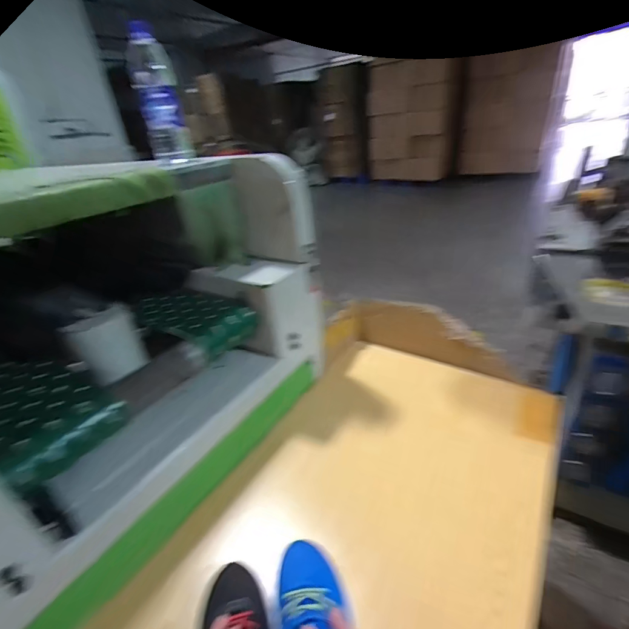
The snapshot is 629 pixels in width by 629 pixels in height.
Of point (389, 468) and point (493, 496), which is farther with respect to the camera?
point (389, 468)

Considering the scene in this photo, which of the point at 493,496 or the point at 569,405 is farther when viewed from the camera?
the point at 569,405

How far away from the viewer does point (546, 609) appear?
980mm

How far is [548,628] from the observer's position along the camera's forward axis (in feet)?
3.14

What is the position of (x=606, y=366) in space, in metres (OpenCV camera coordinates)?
(0.812, 0.144, 0.977)

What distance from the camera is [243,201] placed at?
2.265 feet

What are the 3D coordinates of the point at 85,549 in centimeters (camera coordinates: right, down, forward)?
(-28.2, 29.0, 43.2)

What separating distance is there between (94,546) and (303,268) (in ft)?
1.73

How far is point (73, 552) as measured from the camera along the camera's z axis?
42.2 centimetres

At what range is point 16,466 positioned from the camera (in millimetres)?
402

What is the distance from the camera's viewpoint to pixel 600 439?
1.00 meters

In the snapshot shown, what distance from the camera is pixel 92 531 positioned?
44.0 cm

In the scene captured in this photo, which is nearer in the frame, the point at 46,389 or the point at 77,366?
the point at 46,389

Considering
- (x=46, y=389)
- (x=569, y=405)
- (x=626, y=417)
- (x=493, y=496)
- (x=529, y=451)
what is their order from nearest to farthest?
(x=46, y=389), (x=493, y=496), (x=529, y=451), (x=626, y=417), (x=569, y=405)

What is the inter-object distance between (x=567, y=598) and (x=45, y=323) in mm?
1539

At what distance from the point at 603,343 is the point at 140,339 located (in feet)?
3.86

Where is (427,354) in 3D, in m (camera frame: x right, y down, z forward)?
(0.276, 0.099, 0.858)

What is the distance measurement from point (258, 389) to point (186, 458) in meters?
0.17

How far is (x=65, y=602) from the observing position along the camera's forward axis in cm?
41.7

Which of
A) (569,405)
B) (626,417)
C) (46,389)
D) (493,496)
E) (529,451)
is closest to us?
(46,389)

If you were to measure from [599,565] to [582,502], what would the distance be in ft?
1.07

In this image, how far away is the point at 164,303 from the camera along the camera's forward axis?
2.481 feet

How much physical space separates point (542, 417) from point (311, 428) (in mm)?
456
